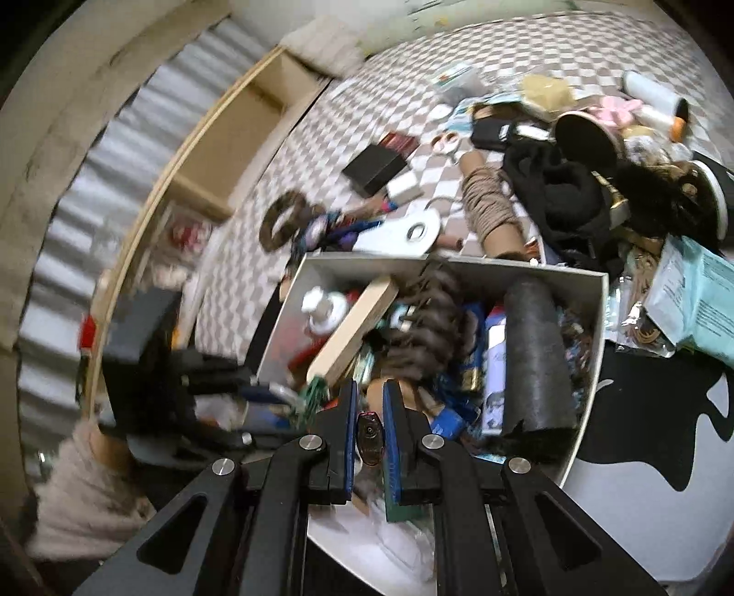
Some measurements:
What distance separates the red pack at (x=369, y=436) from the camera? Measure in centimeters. About 10.9 cm from the camera.
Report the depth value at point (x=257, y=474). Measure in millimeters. The depth is 68 mm.
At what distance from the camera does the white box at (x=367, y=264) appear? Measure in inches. Approximately 9.9 in.
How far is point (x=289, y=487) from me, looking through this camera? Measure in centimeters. Approximately 6.0 cm.
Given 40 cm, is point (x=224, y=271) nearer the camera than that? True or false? false
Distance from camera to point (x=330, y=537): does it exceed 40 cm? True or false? false
